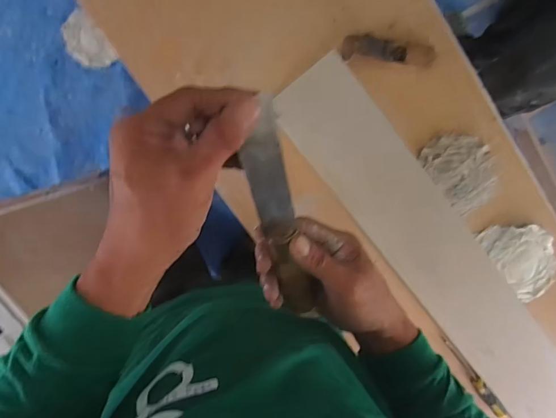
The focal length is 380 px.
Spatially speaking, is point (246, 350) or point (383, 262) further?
point (383, 262)

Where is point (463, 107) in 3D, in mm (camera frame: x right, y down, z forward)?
(417, -227, 845)

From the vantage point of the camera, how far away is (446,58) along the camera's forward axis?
79.3cm

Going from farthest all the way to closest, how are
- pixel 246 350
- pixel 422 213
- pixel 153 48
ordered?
pixel 422 213, pixel 153 48, pixel 246 350

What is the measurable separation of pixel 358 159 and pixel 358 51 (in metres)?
0.217

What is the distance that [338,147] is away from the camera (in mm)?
789

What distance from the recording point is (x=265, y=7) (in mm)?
733

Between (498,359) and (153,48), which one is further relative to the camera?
(498,359)

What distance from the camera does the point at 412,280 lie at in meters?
0.856

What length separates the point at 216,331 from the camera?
1.149 ft

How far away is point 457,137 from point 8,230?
1039mm

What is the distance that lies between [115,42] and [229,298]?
21.56 inches

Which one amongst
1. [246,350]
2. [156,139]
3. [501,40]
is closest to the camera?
[156,139]

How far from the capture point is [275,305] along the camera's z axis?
37.4cm

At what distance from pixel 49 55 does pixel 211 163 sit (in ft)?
4.517

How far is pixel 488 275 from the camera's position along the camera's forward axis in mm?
863

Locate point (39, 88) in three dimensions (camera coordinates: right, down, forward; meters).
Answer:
(-0.820, -0.412, 1.293)

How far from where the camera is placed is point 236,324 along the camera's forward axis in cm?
36.1

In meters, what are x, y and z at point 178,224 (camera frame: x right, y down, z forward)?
(-0.065, 0.010, 0.244)

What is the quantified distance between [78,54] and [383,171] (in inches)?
43.99

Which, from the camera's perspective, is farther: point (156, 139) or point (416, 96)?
point (416, 96)

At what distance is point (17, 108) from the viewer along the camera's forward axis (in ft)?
4.244

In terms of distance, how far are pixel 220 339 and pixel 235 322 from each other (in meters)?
0.029
